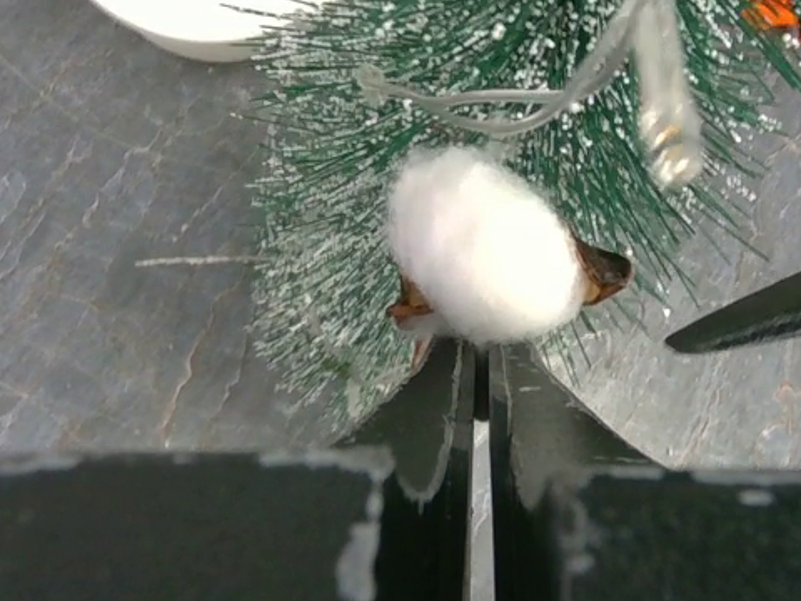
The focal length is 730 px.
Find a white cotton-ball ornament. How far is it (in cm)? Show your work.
Position in the image: (483, 246)
Endpoints: (487, 156), (507, 344)
Apparent size = sqrt((507 - 487)^2 + (344 - 156)^2) = 189 px
Real size: about 2.9 cm
Depth = focal length * real size / apparent size = 730 * 2.9 / 189 = 11.2 cm
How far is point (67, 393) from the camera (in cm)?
33.0
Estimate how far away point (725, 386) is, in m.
0.424
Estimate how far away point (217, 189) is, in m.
0.367
